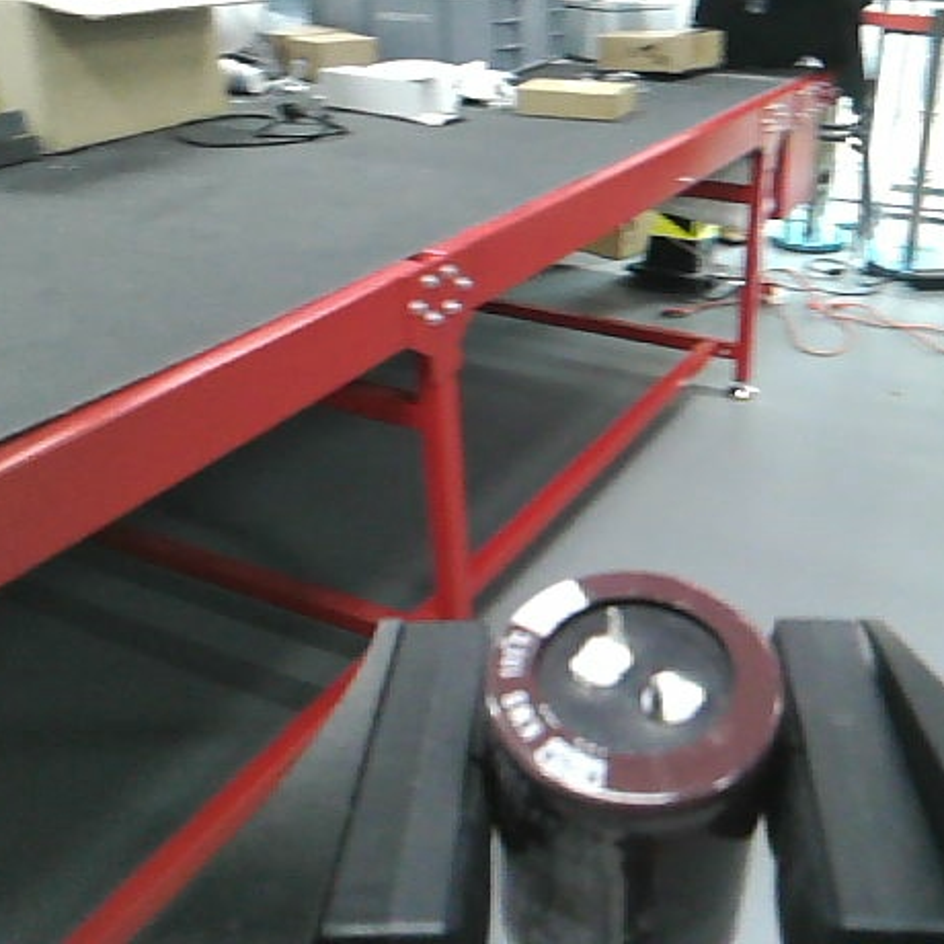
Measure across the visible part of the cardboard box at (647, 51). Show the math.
Physical size ≈ 31.7 cm
Opposite edges: (600, 51), (723, 51)
Size in pixels = 723 - 600 = 123 px
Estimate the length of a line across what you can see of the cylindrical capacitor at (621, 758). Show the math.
Physical size ≈ 2.5 cm
Opposite edges: (493, 758), (766, 758)
Size in pixels = 766 - 493 = 273 px
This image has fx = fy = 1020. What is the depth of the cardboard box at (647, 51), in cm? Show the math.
Depth = focal length * physical size / size in pixels = 1020 * 31.7 / 123 = 262.9 cm
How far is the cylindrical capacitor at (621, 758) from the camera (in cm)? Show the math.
Depth = focal length * physical size / size in pixels = 1020 * 2.5 / 273 = 9.3 cm
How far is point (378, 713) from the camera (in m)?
0.10
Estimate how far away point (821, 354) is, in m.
2.87
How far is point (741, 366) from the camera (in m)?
2.61
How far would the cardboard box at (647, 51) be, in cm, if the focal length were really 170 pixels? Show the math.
Depth = focal length * physical size / size in pixels = 170 * 31.7 / 123 = 43.8 cm
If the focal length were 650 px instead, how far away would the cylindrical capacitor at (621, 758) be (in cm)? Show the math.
Depth = focal length * physical size / size in pixels = 650 * 2.5 / 273 = 6.0 cm
